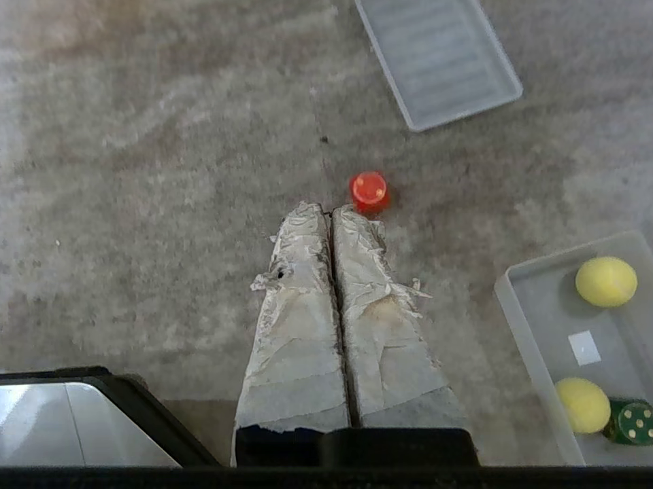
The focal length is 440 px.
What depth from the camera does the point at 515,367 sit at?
24.15 inches

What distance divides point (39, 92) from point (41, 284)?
1.136 ft

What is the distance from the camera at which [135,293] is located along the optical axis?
0.644 m

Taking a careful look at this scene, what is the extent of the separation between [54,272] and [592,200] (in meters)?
0.822

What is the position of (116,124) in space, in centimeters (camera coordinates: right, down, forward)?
(-35.6, -20.3, 70.8)

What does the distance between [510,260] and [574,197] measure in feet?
0.447

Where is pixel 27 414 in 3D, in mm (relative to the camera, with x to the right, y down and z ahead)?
(-269, 154, 367)

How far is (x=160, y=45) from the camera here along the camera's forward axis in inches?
29.15

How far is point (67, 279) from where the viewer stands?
0.651m

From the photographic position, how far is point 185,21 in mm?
751

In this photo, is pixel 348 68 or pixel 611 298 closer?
pixel 611 298

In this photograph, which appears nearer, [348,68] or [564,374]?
[564,374]

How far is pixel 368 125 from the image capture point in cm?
69.6

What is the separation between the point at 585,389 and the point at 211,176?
588 mm

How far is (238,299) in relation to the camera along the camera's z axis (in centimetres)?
64.0

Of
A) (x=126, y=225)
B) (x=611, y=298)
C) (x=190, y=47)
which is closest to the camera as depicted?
(x=611, y=298)

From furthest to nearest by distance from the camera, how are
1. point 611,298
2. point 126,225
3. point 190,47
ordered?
point 190,47
point 126,225
point 611,298

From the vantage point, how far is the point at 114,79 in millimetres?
727

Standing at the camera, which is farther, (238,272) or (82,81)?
(82,81)

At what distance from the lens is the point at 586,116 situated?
2.276ft

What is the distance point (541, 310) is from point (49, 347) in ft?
2.376

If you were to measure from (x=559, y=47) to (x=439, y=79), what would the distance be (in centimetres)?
19.7

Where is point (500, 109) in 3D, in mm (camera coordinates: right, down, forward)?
(268, -209, 698)
